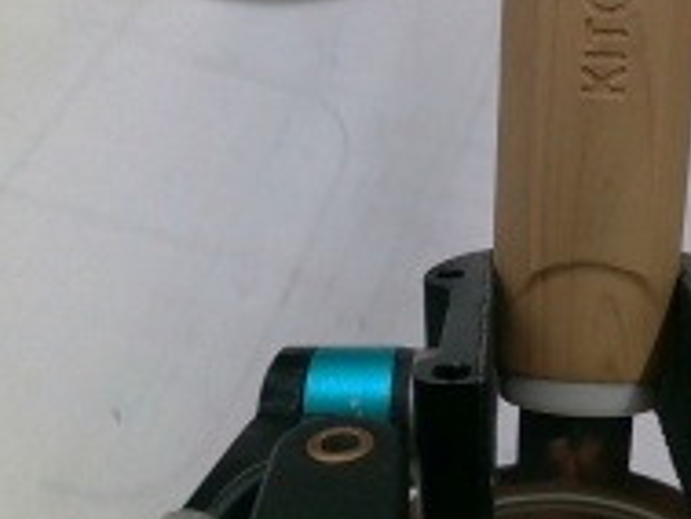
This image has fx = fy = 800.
What's the distance to pixel (367, 330) from the camera position (inches)?
Answer: 9.2 inches
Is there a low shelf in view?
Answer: No
Find the distance between the handle and the camera. Measure in inches.
Answer: 3.0 inches
